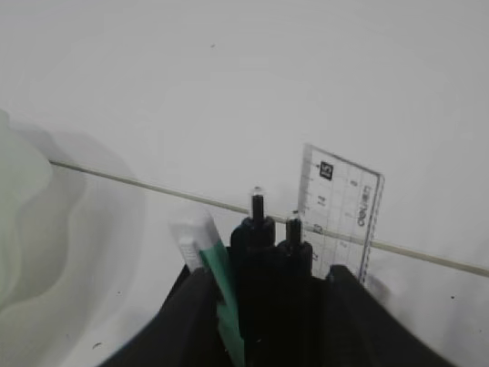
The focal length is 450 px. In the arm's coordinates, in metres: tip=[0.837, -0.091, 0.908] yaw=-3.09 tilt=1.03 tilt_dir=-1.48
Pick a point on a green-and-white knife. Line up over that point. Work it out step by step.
Green-and-white knife: at (205, 252)
Going straight down, the gripper lands at: (271, 320)
Gap right in the image: about -0.021 m
Gap up in the image: about 0.018 m
Image right, in the arm's axes = (cos(yaw), sin(yaw)) = (cos(-3.09), sin(-3.09)) = (-0.999, -0.052)
Image up, in the arm's axes = (-sin(yaw), cos(yaw)) = (0.052, -0.999)
Move = gap right * image right + gap up * image up = -0.021 * (-0.999, -0.052) + 0.018 * (0.052, -0.999) = (0.022, -0.017) m
Target = tip + move = (0.837, -0.091) + (0.022, -0.017) = (0.859, -0.108) m
Length of the move = sqrt(0.022^2 + (-0.017)^2) = 0.028 m
Already lined up (within 0.02 m)? 0.028 >= 0.02, so no
